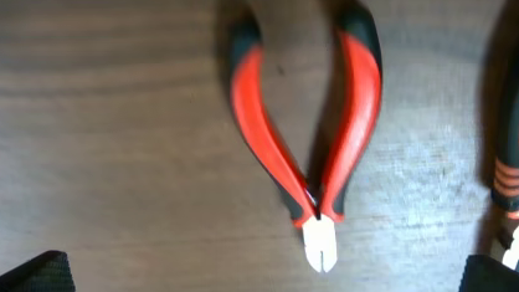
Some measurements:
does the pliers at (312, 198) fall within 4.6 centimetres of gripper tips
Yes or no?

No.

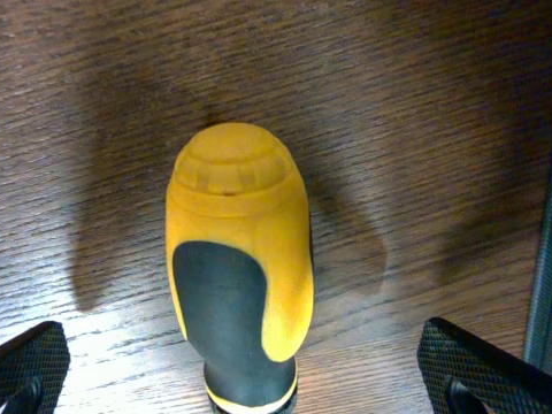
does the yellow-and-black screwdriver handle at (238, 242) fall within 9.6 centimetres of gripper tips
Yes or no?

Yes.

